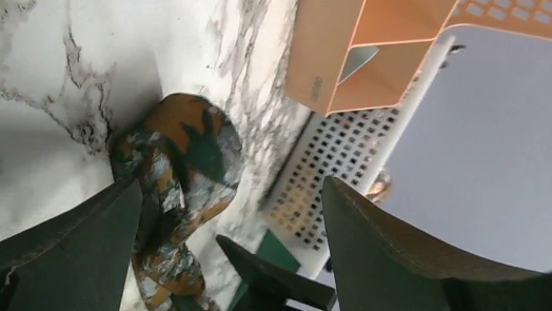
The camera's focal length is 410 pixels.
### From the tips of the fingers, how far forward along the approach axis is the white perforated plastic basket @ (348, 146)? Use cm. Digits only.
22.5

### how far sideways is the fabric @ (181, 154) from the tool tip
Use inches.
0.8 left

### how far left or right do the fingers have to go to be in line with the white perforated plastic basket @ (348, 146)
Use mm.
125 right

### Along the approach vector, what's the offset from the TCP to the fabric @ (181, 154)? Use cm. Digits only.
1.7

